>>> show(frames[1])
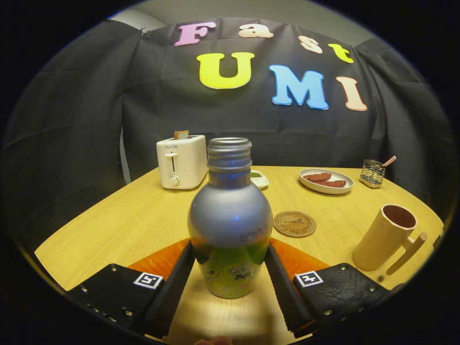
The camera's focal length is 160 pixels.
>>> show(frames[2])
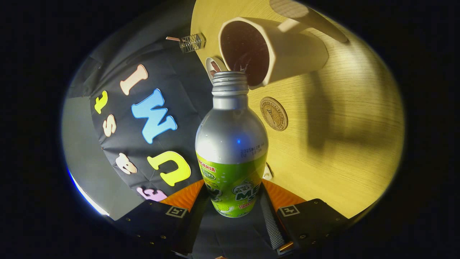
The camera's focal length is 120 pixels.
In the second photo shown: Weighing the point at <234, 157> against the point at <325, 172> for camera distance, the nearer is the point at <234, 157>.
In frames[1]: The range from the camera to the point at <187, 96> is 0.70m.
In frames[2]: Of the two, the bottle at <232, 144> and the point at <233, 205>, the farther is the point at <233, 205>.
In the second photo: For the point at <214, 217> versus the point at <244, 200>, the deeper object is the point at <214, 217>.
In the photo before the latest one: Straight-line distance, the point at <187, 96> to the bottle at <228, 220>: 0.81m.
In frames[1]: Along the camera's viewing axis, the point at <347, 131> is 0.71m out.
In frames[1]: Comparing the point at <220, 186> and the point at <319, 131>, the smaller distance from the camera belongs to the point at <220, 186>.
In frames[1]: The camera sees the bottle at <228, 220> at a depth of 0.09m.
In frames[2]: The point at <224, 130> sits 0.08m from the camera.
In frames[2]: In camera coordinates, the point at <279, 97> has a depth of 0.26m.
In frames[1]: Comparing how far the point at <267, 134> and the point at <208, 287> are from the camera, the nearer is the point at <208, 287>.
